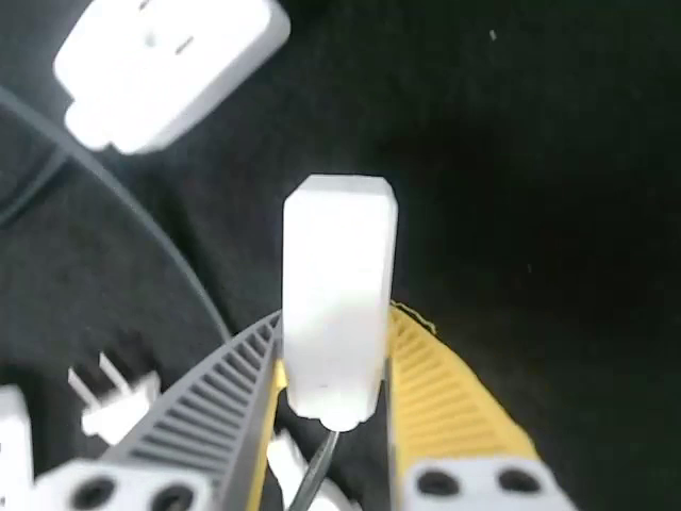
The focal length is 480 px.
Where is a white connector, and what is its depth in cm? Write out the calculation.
Location: (337, 257)
Edge pixels: (282, 301), (389, 305)
Size in the image = sqrt((389 - 282)^2 + (305 - 301)^2) = 107 px
Physical size ≈ 2.2 cm
Distance = focal length * physical size / size in the image = 480 * 2.2 / 107 = 9.9 cm
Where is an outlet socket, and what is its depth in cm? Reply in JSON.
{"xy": [170, 59], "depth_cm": 10.8}
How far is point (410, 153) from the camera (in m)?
0.125
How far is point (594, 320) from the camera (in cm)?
13.1
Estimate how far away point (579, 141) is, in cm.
11.9
